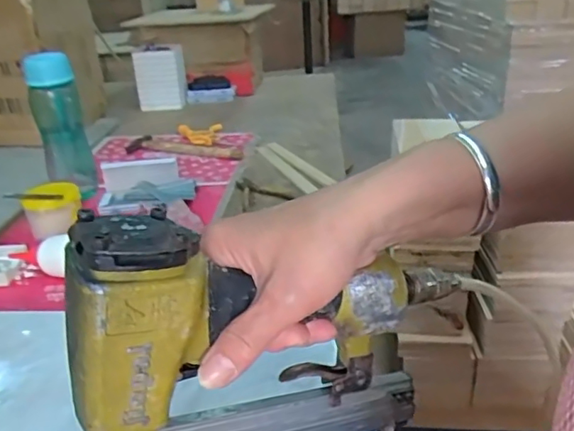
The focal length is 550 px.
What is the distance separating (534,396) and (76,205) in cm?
70.3

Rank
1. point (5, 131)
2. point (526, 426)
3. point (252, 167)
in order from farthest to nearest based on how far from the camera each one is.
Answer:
point (5, 131) > point (252, 167) > point (526, 426)

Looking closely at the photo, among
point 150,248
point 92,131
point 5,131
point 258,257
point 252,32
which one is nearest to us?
point 150,248

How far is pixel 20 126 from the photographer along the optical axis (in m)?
1.12

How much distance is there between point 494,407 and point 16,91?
1.04m

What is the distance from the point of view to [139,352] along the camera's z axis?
253mm

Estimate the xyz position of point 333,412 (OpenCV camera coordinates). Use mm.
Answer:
(30, 128, 362)

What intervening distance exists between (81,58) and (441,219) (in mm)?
1147

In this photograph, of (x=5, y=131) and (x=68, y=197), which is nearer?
(x=68, y=197)

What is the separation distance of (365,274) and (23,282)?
548 mm

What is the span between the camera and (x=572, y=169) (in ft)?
1.02

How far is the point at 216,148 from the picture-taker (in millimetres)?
1106

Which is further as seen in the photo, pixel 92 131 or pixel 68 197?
pixel 92 131

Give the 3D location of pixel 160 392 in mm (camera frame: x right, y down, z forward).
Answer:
(-62, 86, 270)

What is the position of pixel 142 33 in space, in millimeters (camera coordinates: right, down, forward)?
(-373, -472, 1424)

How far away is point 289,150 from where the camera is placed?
108.1 centimetres

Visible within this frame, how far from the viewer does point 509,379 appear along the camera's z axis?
0.78 meters

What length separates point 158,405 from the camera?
271 millimetres

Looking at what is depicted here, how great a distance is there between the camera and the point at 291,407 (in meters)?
0.35

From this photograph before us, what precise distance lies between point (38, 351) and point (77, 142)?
474 mm

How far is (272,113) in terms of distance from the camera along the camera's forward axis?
139.9 cm

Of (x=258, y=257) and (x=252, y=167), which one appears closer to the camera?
(x=258, y=257)

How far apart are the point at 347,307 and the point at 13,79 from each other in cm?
101.8
